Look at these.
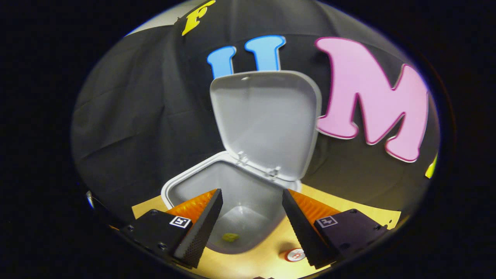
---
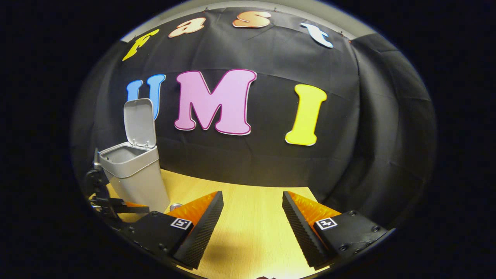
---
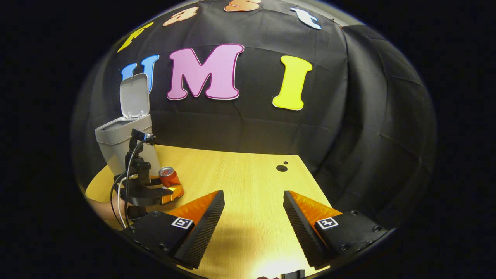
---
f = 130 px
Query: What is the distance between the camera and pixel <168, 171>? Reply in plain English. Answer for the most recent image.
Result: Along the camera's viewing axis, pixel <168, 171> is 30.3 cm out.
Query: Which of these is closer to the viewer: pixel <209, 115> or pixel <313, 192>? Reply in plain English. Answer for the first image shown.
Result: Comparing pixel <209, 115> with pixel <313, 192>, the nearer to the camera is pixel <313, 192>.
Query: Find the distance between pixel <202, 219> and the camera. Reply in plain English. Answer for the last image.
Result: The distance from the camera to pixel <202, 219> is 7.8 cm.
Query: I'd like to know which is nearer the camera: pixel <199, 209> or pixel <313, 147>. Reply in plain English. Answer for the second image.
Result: Measured from the camera, the closer of pixel <199, 209> and pixel <313, 147> is pixel <199, 209>.
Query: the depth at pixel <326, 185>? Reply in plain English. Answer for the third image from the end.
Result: The camera's distance to pixel <326, 185> comes out to 37.9 cm.
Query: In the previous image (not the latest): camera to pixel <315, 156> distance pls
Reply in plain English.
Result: Pixel <315, 156> sits 58.5 cm from the camera.
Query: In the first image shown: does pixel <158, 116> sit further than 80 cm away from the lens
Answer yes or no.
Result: no
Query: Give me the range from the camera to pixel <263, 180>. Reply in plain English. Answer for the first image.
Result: The depth of pixel <263, 180> is 20.3 cm.
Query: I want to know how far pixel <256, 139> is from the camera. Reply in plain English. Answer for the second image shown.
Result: Relative to the camera, pixel <256, 139> sits at a depth of 54.5 cm.
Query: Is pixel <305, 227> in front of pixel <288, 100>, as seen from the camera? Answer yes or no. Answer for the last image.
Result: yes
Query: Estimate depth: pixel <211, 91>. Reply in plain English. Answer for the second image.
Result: The distance from the camera to pixel <211, 91> is 46.6 cm.
